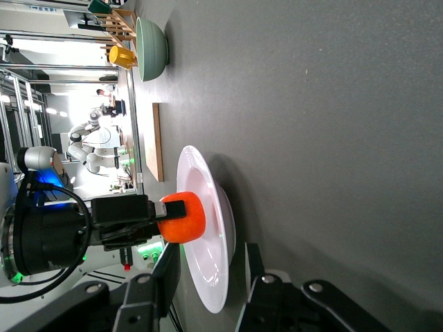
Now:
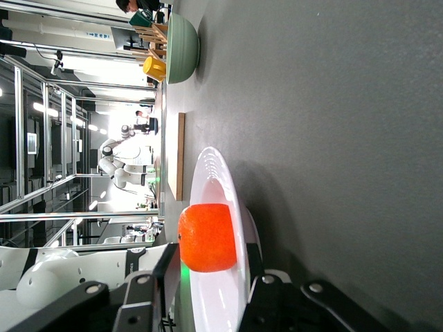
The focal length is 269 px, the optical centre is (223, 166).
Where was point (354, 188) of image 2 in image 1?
[278, 174]
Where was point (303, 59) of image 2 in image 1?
[249, 92]
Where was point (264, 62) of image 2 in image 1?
[224, 84]
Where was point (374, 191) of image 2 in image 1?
[286, 176]
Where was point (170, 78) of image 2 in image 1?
[144, 77]
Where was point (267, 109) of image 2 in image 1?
[229, 118]
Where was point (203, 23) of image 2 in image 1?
[169, 25]
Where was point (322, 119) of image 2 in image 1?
[261, 133]
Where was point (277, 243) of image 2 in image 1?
[242, 208]
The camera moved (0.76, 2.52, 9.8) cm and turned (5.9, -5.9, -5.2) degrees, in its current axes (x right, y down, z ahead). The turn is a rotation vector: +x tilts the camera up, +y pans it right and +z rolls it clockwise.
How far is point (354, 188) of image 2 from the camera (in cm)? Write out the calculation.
In image 1: (278, 174)
Lens distortion: small
Without the rotation = (278, 174) rotated by (-5.9, 5.9, 5.2) degrees = (306, 209)
Shift in x = 306 − 354 = -48 px
Pixels from centre = 306 − 223 = 83 px
Depth = (focal length × move right − pixels from centre × move ahead) ÷ shift = (269 × 0.76 − 83 × 9.8) ÷ (-48) = (204.44 − 813.4) ÷ (-48) = -608.96 ÷ (-48) = 12.7 cm
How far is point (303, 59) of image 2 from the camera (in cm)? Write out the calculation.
In image 1: (249, 92)
Lens distortion: small
Without the rotation = (249, 92) rotated by (-5.9, 5.9, 5.2) degrees = (282, 124)
Shift in y = 124 − 59 = 65 px
Pixels from centre = 124 − 166 = -42 px
Depth = (focal length × move down − pixels from centre × move ahead) ÷ shift = (269 × 2.52 − (-42) × 9.8) ÷ 65 = (677.88 − (-411.6)) ÷ 65 = 1089.48 ÷ 65 = 16.8 cm
